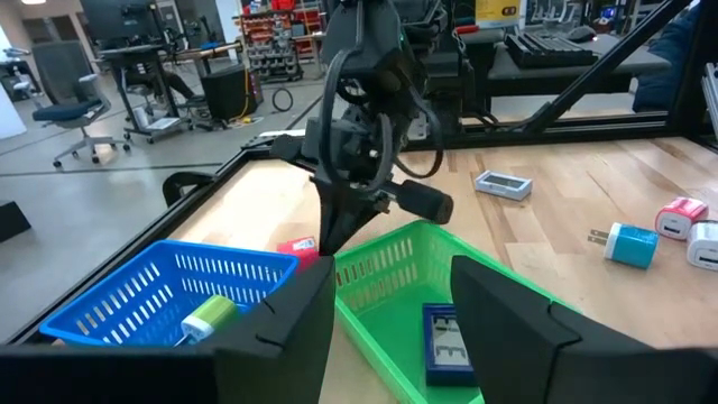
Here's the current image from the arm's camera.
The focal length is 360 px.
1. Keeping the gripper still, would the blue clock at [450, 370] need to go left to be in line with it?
yes
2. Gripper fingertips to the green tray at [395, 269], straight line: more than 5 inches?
yes
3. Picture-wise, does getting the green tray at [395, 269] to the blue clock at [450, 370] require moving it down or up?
down
